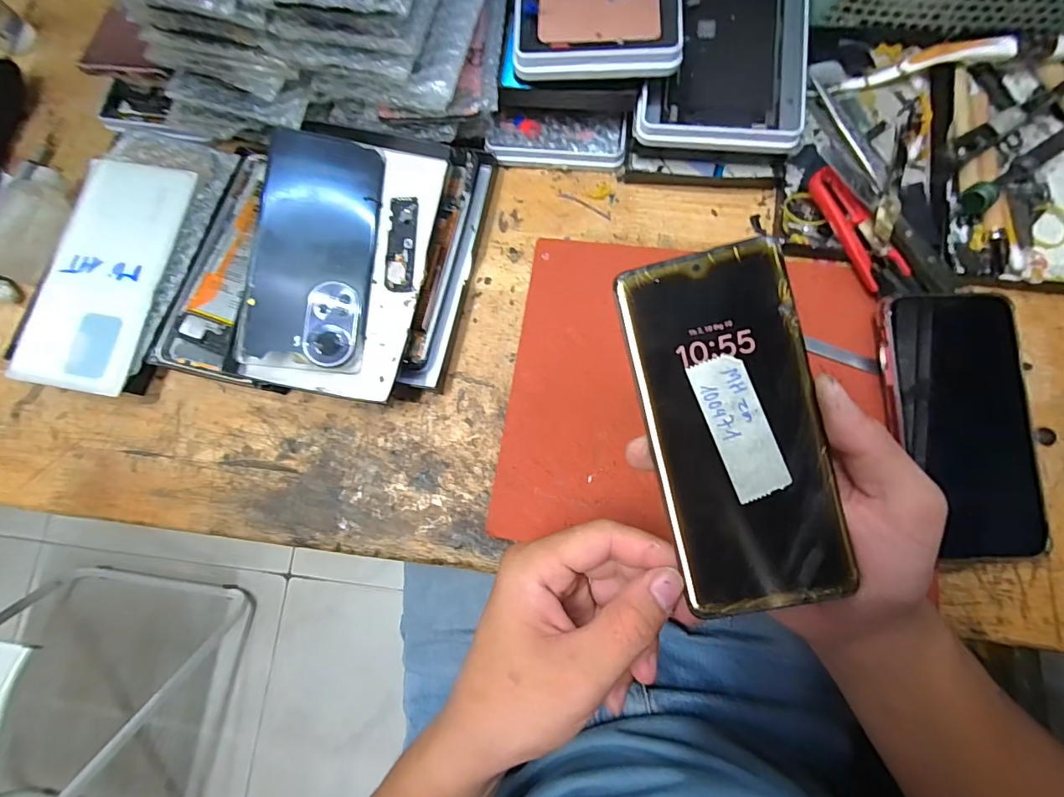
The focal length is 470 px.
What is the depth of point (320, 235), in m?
0.292
